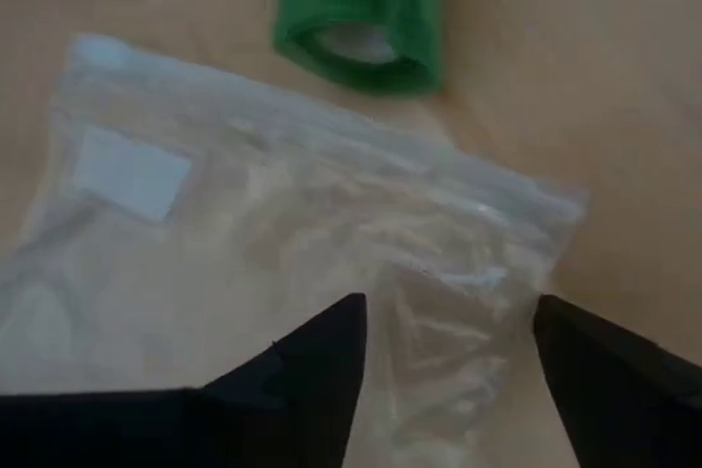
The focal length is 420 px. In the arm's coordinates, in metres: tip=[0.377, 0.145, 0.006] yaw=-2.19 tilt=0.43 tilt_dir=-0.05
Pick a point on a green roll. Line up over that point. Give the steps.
Green roll: at (364, 40)
Going straight down, the gripper lands at: (457, 306)
Error right in the picture: about -0.027 m
Error up in the picture: about 0.074 m
Picture right, in the arm's axes = (cos(yaw), sin(yaw)) = (cos(-2.19), sin(-2.19)) = (-0.580, -0.814)
Picture up, in the arm's axes = (-sin(yaw), cos(yaw)) = (0.814, -0.580)
Move = error right * picture right + error up * picture up = -0.027 * (-0.580, -0.814) + 0.074 * (0.814, -0.580) = (0.076, -0.021) m
Target = tip + move = (0.377, 0.145) + (0.076, -0.021) = (0.453, 0.124) m
Distance to move = sqrt(0.076^2 + (-0.021)^2) = 0.079 m
Lined up before the move (within 0.02 m)? 0.079 >= 0.02, so no
